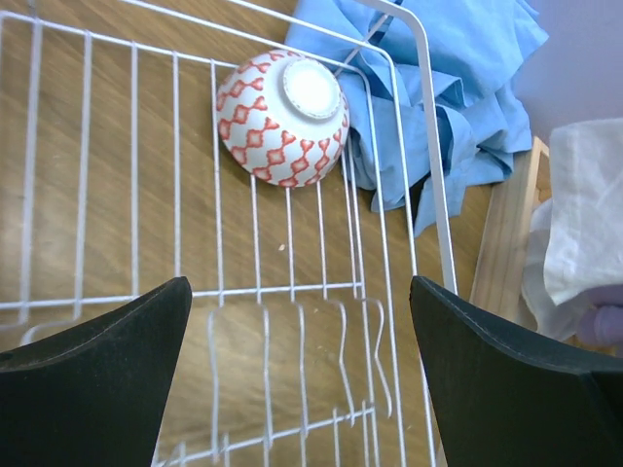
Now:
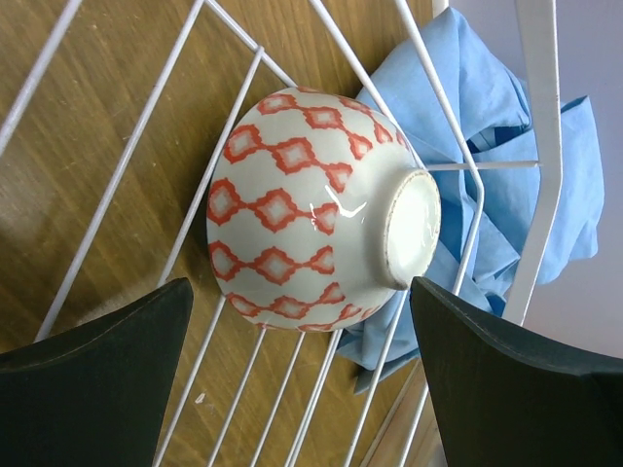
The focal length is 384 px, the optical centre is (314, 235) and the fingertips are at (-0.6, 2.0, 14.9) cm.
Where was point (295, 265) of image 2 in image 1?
[280, 149]
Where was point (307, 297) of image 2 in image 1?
[298, 155]
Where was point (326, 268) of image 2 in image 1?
[291, 139]
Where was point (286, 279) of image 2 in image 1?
[284, 157]
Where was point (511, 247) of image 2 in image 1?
[444, 74]
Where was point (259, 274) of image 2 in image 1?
[275, 165]
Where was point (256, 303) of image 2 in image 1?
[289, 176]
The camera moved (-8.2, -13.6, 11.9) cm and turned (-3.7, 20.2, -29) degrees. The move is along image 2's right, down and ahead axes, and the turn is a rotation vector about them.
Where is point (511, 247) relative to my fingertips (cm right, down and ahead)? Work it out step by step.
Match in image 1: (444, 74)
Lens distortion: small
Without the rotation = (444, 74) rotated by (3.7, -20.2, 29) degrees = (373, 107)
Parallax in y = 107 − 247 = -140 px
Pixels from centre = 107 − 235 = -128 px
Depth = (focal length × move down − pixels from centre × move ahead) / parallax = (384 × (-13.6) − (-128) × 11.9) / (-140) = (-5222.4 − (-1523.2)) / (-140) = -3699.2 / (-140) = 26.4 cm
Right of the camera ≈ 13.7 cm
Down from the camera ≈ 0.8 cm
From the fingertips = (right, down, depth) − fingertips = (13.7, 0.8, 26.4) − (-0.6, 2.0, 14.9) = (14.3, -1.2, 11.5) cm
Between the fingers? no
